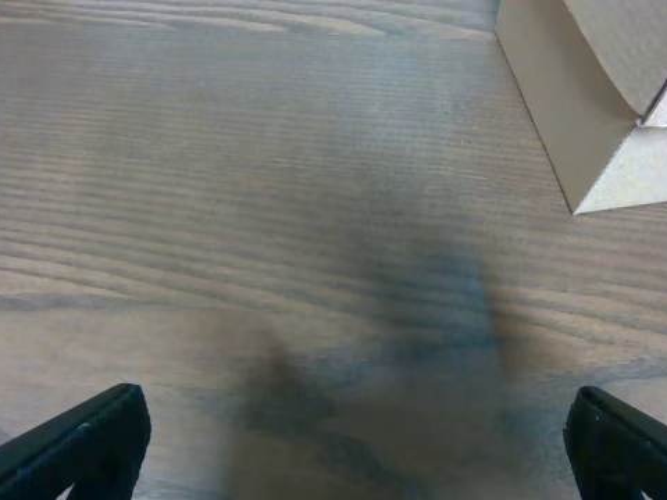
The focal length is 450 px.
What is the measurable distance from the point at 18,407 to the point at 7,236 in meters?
0.085

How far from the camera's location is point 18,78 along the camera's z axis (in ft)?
0.902

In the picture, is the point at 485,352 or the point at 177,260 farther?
the point at 177,260

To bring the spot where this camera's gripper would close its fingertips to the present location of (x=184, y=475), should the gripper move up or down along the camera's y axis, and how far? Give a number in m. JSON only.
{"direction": "down", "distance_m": 0.048}

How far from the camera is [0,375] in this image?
189mm

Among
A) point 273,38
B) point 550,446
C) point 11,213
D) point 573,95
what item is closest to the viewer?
point 550,446

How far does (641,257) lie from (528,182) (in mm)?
58

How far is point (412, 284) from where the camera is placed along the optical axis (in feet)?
0.627

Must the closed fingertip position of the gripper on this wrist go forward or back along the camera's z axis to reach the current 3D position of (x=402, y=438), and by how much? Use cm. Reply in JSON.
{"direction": "forward", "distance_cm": 6.8}

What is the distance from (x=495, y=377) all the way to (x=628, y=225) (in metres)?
0.095

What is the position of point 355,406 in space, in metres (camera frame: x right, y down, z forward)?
(0.008, 0.059, 0.170)

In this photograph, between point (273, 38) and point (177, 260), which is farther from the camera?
point (273, 38)

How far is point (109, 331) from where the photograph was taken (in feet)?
0.634

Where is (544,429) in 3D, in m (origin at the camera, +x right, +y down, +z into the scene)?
(0.077, 0.066, 0.160)

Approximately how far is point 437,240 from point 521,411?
77 mm

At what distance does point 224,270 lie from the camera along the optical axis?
7.97 inches

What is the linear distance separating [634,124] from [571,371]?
93 mm

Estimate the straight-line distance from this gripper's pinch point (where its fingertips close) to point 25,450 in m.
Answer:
0.056

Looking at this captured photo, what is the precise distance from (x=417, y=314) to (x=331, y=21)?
194mm

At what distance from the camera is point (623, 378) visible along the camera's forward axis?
0.165 metres

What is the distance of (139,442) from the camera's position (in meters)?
0.098

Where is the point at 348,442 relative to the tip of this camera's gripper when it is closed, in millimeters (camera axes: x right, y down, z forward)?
(2, 36, 69)

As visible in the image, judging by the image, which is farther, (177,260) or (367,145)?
(367,145)

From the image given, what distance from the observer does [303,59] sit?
263mm

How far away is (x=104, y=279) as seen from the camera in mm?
205

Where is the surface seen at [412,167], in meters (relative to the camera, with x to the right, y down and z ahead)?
(0.039, -0.040, 0.220)

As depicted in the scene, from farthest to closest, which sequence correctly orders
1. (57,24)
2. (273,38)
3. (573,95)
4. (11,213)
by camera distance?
(57,24)
(273,38)
(11,213)
(573,95)
